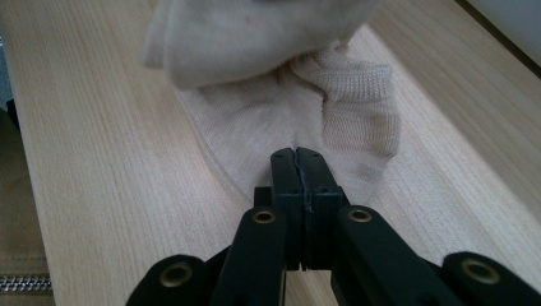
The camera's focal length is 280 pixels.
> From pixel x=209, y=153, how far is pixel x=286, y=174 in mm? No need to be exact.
47
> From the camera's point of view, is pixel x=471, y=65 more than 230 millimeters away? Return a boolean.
false
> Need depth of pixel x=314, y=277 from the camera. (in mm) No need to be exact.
101
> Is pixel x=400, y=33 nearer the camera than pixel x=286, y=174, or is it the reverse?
pixel x=286, y=174
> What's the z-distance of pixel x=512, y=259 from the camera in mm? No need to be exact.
99
